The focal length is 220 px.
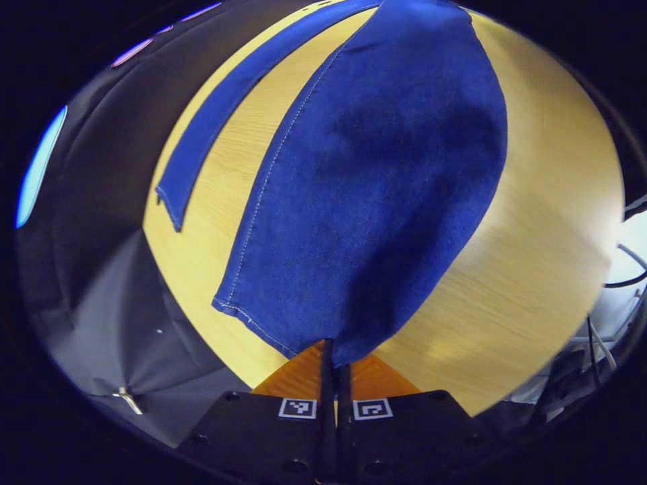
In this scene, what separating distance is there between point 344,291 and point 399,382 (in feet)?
0.238

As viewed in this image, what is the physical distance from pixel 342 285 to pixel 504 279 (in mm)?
100

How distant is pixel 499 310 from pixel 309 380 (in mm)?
110

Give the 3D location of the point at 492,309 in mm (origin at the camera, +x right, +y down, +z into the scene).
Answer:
(94, 43, 88)

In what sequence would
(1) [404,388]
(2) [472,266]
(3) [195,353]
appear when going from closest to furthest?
(1) [404,388] → (2) [472,266] → (3) [195,353]

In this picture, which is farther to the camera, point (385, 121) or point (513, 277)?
point (385, 121)

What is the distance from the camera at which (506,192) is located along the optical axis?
83 mm

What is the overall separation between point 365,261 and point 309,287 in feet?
0.152

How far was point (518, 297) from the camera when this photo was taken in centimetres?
7.9

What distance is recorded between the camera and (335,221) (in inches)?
5.38

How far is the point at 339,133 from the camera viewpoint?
0.132 meters

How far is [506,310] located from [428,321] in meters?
0.049

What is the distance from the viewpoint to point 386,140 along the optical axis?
11.7 centimetres

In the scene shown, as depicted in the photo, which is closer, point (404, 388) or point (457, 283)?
point (404, 388)

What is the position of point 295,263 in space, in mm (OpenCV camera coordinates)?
(-20, 17, 154)

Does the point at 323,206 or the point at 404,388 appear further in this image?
the point at 323,206

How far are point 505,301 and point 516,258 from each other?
2.8cm

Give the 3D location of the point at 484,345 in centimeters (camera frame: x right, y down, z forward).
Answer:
(9.6, 7.1, 8.8)

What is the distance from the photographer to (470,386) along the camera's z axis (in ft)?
0.289

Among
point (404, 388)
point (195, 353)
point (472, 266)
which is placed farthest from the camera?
point (195, 353)

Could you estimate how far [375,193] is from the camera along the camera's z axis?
124mm

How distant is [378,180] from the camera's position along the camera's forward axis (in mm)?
122

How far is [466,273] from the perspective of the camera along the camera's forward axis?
3.83 inches
